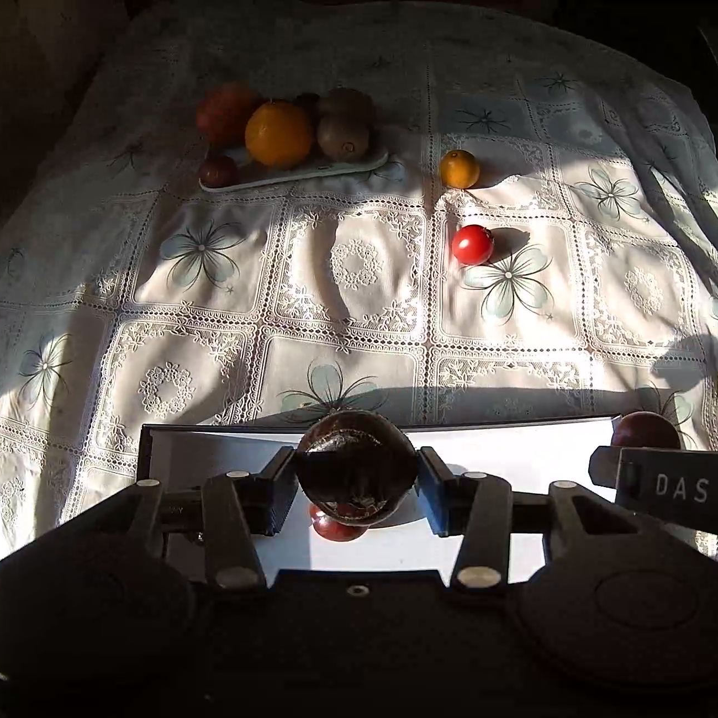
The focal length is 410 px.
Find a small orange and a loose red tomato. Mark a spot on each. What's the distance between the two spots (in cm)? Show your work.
Small orange: at (459, 168), depth ≈ 33.9 cm
Loose red tomato: at (472, 243), depth ≈ 31.6 cm
Difference in the image plane ≈ 8.0 cm
Depth difference = 33.9 − 31.6 = 2.3 cm
Total distance = √(difference in the image plane² + depth difference²) = √(8.0² + 2.3²) = 8.3 cm
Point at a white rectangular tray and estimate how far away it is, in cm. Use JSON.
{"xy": [510, 452], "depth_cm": 27.1}
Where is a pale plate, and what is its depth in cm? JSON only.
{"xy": [299, 171], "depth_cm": 36.7}
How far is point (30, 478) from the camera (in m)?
0.25
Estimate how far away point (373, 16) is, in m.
0.56
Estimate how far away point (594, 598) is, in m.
0.05
